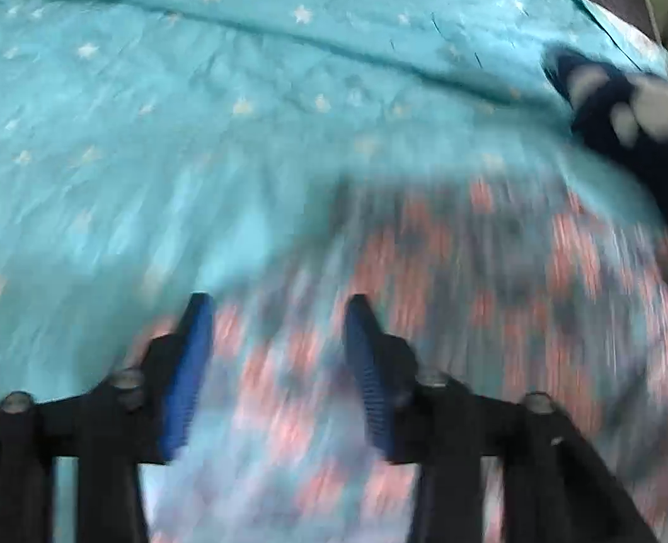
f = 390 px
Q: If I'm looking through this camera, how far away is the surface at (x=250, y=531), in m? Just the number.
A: 0.129
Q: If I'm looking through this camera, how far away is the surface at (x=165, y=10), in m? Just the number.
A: 0.354
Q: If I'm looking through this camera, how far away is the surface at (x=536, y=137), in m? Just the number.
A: 0.315
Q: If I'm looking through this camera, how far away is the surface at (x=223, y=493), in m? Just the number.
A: 0.132
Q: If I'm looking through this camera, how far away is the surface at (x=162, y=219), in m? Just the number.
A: 0.212
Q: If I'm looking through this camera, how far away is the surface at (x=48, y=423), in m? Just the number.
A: 0.064
